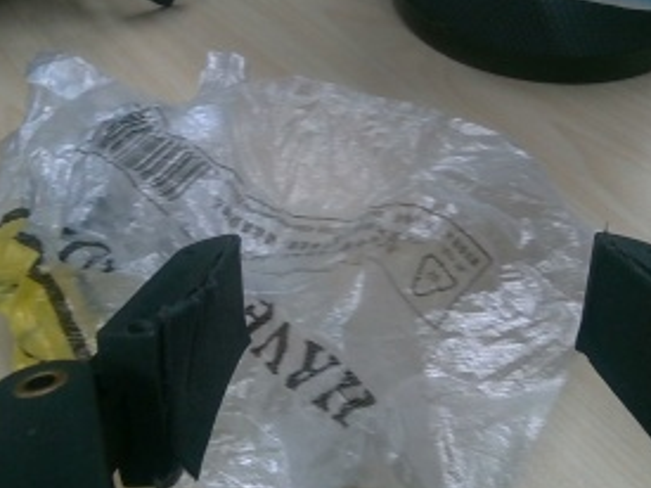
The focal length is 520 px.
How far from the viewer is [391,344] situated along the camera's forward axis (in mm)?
147

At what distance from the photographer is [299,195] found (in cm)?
16.8

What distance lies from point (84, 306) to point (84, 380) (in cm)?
8.8

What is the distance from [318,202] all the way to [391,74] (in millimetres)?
128

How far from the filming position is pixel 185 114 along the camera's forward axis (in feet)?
0.58

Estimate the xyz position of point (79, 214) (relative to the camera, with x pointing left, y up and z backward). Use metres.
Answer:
(0.071, 0.009, -0.154)

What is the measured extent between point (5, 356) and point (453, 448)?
0.510 ft

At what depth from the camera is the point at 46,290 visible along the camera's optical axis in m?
0.15

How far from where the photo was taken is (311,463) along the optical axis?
0.14 meters

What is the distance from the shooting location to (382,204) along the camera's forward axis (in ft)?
0.52

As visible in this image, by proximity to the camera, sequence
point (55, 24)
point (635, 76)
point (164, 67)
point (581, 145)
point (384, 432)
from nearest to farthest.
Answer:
point (384, 432), point (581, 145), point (635, 76), point (164, 67), point (55, 24)

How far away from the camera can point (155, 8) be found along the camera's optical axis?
31.8 cm

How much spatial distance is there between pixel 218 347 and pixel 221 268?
0.042 ft

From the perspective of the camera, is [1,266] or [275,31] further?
[275,31]

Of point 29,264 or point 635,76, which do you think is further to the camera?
point 635,76

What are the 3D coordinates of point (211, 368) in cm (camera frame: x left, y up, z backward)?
(1.8, -2.0, -8.4)

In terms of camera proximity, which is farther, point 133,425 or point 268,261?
point 268,261

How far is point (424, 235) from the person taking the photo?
15.4 cm

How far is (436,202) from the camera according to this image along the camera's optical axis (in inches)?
6.17

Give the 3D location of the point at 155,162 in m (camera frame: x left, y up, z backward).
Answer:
(0.052, 0.025, -0.162)

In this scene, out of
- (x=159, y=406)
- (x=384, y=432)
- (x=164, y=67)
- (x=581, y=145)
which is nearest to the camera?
(x=159, y=406)

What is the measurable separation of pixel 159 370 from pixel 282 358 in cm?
7.6

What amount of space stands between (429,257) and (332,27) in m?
0.19
